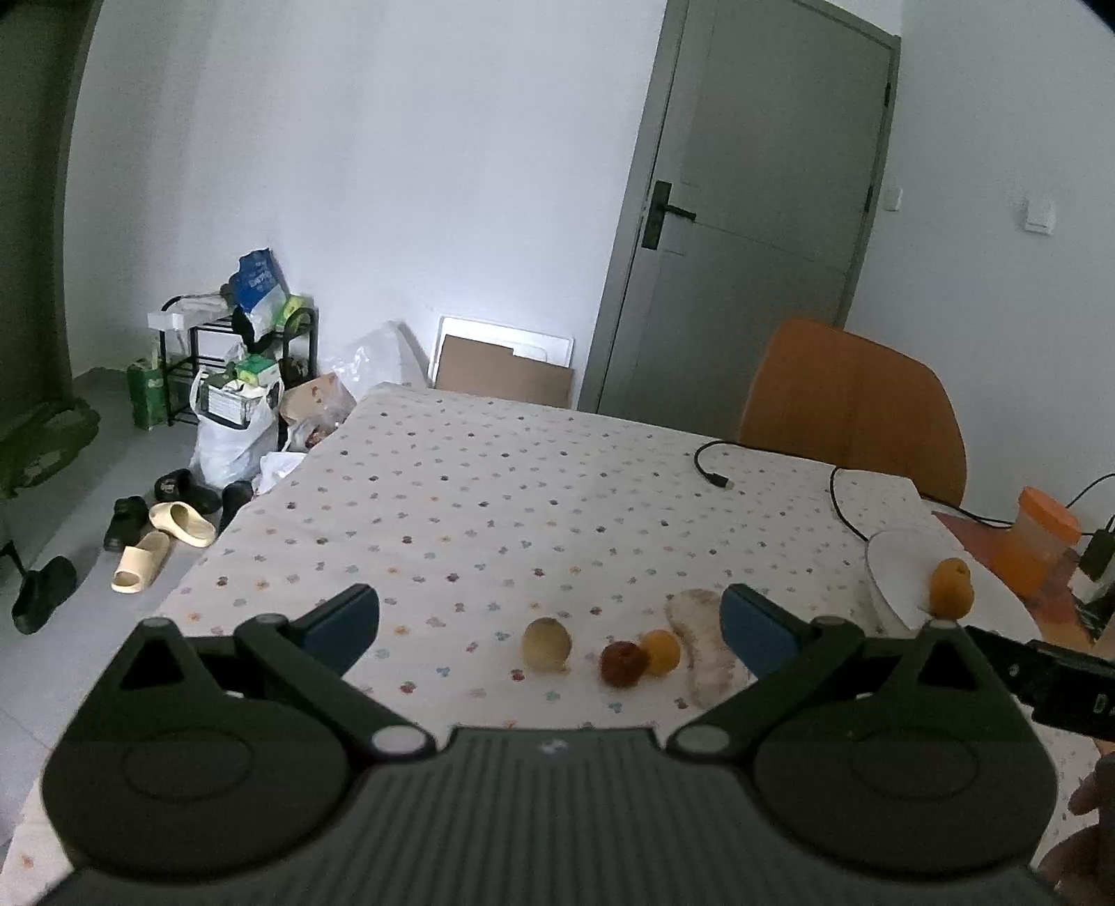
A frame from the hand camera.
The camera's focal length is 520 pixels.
> How wide does the small round yellow-green fruit located at (x=548, y=643) measure? A rough figure will do.
1 inch
> Estimate the distance from the camera to the yellowish fruit located at (x=950, y=583). A rough figure will do.
13 inches
> Please report the distance between the lens and the small round yellow-green fruit located at (x=548, y=643). A rough figure will do.
10 inches
> How far does the camera sit from the plate? A rough figure will do.
15 inches
